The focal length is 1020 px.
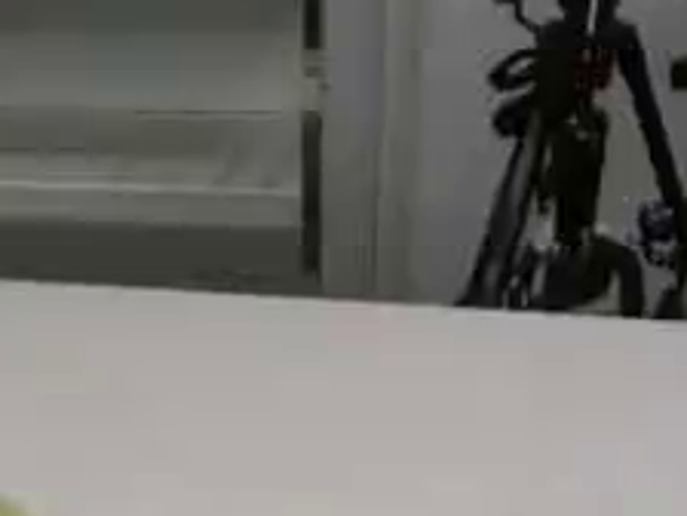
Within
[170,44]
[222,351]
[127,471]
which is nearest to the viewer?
[127,471]

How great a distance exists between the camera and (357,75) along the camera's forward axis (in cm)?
134.8

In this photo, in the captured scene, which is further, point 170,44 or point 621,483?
point 170,44

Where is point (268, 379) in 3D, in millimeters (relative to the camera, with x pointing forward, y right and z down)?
(496, -38, 60)

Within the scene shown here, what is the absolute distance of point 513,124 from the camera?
1119 mm

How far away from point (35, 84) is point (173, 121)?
0.23m

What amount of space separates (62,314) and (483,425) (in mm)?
255

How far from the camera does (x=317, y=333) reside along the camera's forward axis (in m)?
0.55

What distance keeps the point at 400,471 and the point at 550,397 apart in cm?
10.2

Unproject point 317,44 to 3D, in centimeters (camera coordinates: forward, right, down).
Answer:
(90.6, -2.5, -18.0)

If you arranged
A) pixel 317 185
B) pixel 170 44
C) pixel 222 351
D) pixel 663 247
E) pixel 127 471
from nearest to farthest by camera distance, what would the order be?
pixel 127 471, pixel 222 351, pixel 317 185, pixel 663 247, pixel 170 44

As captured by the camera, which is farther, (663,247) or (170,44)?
(170,44)

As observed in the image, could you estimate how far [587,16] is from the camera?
3.344 ft

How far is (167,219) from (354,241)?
34.0 cm

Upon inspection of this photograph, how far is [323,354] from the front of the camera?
524mm

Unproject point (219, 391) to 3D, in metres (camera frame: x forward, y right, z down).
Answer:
(0.484, -0.060, 0.064)

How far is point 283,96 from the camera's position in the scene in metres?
1.41

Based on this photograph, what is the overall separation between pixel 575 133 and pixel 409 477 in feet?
2.16

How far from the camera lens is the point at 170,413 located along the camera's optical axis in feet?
1.51

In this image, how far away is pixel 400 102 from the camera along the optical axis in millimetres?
1516

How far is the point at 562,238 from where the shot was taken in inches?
41.53

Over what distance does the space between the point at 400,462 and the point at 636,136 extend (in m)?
1.10

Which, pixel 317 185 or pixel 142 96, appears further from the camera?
pixel 142 96
